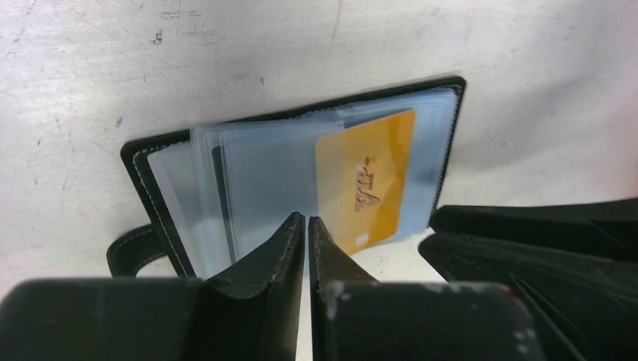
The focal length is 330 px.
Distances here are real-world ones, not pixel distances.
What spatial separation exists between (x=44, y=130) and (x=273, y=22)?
0.088 m

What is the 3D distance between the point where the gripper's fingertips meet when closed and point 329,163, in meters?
0.029

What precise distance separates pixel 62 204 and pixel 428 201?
184mm

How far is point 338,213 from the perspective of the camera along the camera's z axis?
0.570 feet

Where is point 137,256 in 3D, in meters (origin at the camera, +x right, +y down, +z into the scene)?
(-0.083, 0.033, 0.150)

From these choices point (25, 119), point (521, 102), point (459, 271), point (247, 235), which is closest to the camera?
point (25, 119)

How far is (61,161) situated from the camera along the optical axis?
0.118 m

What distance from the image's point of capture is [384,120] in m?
0.153

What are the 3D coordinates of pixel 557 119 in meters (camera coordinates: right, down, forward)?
(0.161, -0.044, 0.216)

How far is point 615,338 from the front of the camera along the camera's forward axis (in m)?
0.110

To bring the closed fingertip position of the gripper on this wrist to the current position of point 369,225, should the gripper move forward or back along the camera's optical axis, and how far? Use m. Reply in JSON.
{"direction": "forward", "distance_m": 0.039}

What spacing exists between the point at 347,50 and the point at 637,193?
39.9cm

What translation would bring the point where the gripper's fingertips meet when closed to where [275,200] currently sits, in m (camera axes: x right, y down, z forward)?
(-0.014, -0.009, 0.005)

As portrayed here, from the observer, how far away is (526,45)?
0.552ft

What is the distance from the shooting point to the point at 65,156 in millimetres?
118

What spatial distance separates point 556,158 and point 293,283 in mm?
239

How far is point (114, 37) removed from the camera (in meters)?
0.103

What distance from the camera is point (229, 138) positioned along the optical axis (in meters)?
0.131

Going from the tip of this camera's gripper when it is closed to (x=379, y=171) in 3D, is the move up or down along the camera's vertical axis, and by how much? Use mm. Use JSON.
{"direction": "up", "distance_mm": 24}

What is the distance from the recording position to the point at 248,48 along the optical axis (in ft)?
0.392

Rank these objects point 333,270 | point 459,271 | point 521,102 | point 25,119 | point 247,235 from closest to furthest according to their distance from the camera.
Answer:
1. point 333,270
2. point 25,119
3. point 459,271
4. point 247,235
5. point 521,102

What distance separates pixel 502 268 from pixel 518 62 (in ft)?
0.376

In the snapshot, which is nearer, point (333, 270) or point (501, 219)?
point (333, 270)

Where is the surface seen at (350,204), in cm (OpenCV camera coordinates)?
(1.8, 1.1, 17.4)

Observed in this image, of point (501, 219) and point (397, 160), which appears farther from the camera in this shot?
point (397, 160)

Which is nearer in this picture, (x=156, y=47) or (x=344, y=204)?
(x=156, y=47)

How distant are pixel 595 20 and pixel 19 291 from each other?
25.3cm
